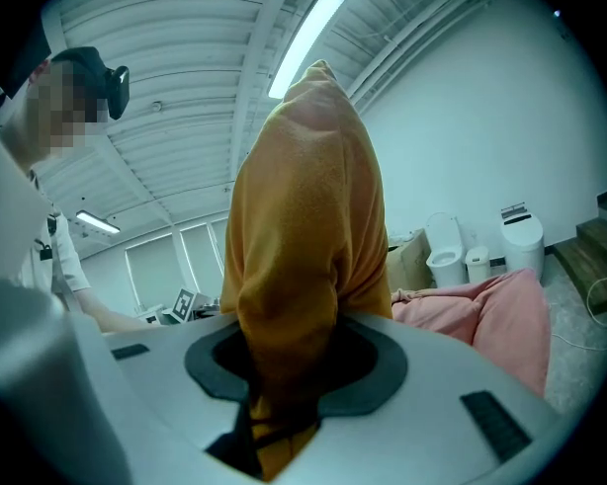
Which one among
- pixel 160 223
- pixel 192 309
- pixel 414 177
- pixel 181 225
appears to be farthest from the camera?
pixel 181 225

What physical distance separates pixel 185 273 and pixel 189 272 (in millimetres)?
113

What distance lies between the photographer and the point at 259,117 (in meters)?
1.60

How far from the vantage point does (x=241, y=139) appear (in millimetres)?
1885

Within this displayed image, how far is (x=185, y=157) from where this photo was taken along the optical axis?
5.540 ft

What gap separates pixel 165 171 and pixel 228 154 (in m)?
1.11

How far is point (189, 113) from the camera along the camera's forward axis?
1.08 meters

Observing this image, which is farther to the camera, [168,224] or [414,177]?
[168,224]

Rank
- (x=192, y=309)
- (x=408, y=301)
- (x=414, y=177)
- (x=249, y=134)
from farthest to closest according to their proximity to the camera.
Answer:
(x=249, y=134) > (x=414, y=177) > (x=408, y=301) > (x=192, y=309)

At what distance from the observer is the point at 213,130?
151.0cm

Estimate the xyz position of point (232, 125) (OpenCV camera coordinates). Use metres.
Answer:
(-0.949, -1.573, 1.552)

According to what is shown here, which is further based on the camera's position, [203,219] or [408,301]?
[203,219]

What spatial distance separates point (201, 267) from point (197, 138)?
3188mm

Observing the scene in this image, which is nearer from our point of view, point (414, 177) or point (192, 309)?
point (192, 309)

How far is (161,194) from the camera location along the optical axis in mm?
2108

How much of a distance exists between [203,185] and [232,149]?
1.24 metres

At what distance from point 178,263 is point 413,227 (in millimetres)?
5064

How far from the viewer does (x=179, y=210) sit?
3005 millimetres

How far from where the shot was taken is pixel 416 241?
1.46 metres

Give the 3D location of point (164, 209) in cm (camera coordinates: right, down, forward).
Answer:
(-320.0, -70.9, 259.9)

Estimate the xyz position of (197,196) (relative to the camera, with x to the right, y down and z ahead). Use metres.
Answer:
(-2.407, -1.031, 2.825)

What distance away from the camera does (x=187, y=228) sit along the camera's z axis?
136.53 inches

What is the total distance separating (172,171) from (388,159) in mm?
3326
